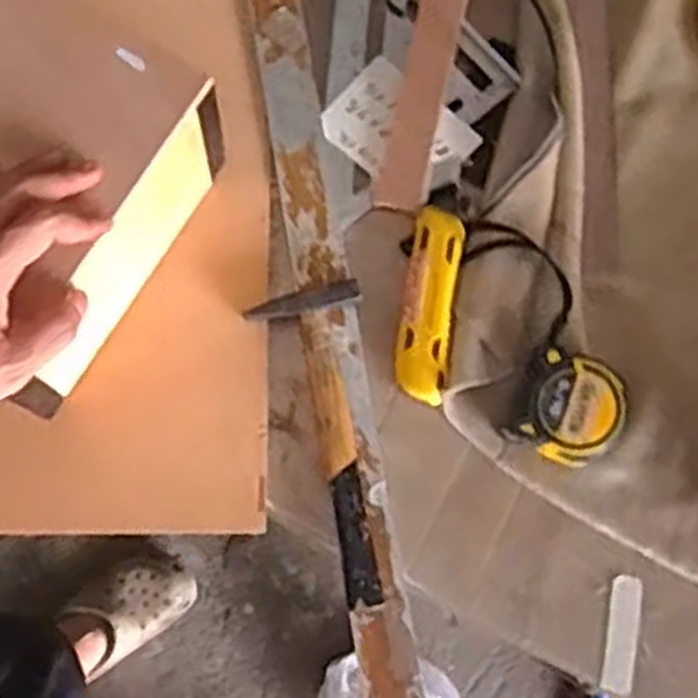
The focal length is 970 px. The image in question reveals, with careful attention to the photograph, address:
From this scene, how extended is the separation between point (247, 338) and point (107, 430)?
109mm

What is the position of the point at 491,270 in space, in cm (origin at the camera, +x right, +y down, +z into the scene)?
(9.2, -5.1, 64.0)

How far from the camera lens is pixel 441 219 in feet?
2.147

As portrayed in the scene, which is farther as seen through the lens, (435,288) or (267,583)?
(267,583)

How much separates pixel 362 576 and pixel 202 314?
0.196 metres

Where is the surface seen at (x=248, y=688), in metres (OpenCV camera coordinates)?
(-0.138, 0.464, 1.331)

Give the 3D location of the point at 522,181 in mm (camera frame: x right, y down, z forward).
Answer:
(113, -110, 649)

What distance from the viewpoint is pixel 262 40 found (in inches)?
26.74

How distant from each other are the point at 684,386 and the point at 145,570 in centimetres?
85.8

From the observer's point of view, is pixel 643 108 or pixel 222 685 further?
pixel 222 685

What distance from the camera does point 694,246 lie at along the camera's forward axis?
67.9cm

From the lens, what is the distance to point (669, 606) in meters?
0.631

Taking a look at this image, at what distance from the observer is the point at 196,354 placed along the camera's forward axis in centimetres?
63.3

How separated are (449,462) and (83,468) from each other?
23.6 cm

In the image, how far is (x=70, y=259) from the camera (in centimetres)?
51.2

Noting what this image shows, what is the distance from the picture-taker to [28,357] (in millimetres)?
487

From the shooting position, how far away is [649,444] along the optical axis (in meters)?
0.652

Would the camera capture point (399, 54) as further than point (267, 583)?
No

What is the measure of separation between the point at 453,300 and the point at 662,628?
24.4 centimetres

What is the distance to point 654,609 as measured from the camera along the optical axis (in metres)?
0.631

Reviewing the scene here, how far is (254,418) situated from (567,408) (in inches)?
7.75
